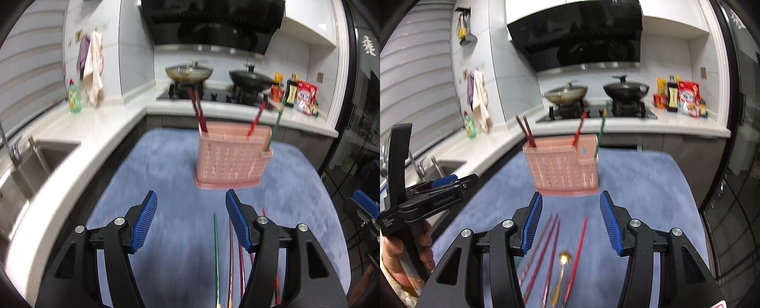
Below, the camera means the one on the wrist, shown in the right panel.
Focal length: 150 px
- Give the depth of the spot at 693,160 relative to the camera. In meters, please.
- 0.668m
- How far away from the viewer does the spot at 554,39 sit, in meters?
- 0.777m
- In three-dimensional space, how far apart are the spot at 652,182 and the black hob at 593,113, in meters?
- 0.656m
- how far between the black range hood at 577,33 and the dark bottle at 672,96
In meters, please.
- 0.767m
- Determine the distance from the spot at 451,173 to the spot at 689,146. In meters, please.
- 1.278m
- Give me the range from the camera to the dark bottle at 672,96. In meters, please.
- 0.764m
